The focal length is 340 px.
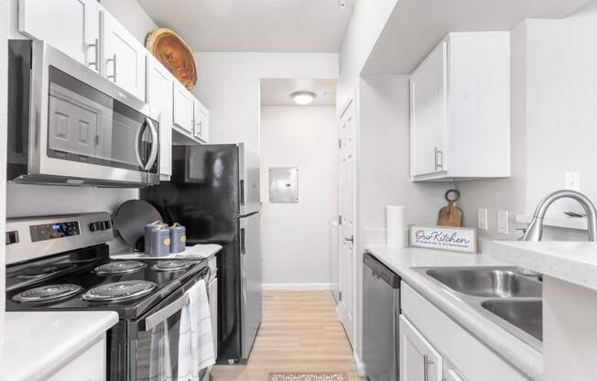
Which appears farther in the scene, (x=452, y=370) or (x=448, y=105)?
(x=448, y=105)

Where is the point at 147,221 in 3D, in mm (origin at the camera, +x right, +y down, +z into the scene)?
(-994, 202, 2219)

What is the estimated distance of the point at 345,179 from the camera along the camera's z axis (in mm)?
2943

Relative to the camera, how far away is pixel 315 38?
3.02m

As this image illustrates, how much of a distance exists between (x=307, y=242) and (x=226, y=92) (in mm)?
2114

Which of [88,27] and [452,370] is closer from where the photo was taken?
[452,370]

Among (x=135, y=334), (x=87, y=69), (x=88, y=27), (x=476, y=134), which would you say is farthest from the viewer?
(x=476, y=134)

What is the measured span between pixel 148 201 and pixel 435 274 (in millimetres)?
1939

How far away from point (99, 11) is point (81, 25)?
185 millimetres

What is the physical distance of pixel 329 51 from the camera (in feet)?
10.8

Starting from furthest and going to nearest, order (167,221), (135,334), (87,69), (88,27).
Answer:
(167,221) → (88,27) → (87,69) → (135,334)

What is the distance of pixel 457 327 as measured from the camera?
3.36ft

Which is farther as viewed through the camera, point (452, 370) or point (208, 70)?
point (208, 70)

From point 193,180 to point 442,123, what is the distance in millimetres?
1665

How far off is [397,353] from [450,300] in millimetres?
612

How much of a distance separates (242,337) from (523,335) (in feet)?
6.54

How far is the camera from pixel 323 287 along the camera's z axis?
4301 millimetres

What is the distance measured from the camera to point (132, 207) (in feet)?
7.07

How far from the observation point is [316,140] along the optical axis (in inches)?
173

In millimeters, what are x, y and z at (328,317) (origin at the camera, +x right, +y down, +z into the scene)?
(296, 1259, 3340)

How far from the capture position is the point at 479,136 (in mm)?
1735

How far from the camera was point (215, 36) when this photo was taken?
2992mm

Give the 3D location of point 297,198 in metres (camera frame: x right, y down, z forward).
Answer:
(-0.02, 0.10, 4.38)
